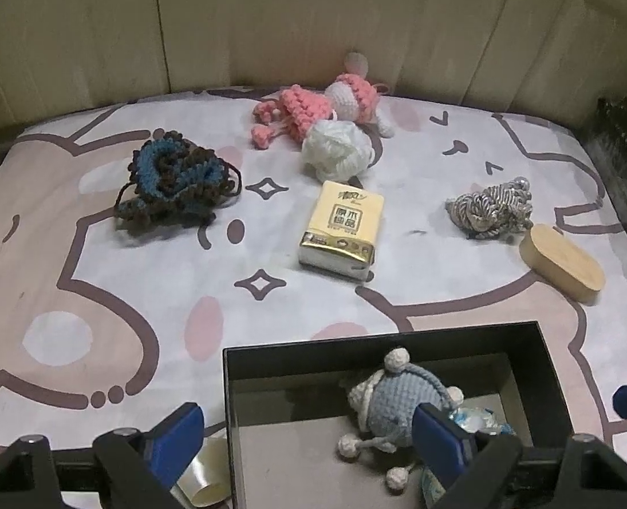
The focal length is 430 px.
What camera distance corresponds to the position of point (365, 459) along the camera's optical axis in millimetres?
245

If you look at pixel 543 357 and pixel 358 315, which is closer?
pixel 543 357

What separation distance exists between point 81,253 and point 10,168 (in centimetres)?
17.7

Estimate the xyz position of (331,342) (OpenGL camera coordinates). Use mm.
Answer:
(10, -47, -226)

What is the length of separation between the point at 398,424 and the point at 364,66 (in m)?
0.361

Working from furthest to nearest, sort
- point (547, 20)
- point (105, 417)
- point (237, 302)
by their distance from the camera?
point (547, 20)
point (237, 302)
point (105, 417)

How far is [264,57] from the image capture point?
42.1 cm

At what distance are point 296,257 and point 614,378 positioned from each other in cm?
30.2

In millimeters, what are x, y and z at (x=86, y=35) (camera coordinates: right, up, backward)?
(-227, 233, -351)

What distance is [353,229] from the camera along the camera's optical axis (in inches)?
12.71

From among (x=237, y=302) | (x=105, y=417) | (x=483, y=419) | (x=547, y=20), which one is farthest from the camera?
(x=547, y=20)

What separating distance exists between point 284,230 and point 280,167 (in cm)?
7.5

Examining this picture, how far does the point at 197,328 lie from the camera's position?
0.952ft

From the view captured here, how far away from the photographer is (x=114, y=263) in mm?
316

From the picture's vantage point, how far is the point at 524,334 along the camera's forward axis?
251 millimetres

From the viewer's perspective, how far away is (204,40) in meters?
0.391

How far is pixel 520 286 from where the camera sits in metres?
0.345

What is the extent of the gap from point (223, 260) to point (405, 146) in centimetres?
22.8

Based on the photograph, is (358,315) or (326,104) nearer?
(358,315)

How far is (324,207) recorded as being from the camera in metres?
0.333

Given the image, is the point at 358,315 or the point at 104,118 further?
the point at 104,118

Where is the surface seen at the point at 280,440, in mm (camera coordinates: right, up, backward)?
(-21, -115, -248)

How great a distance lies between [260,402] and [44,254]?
0.229 meters
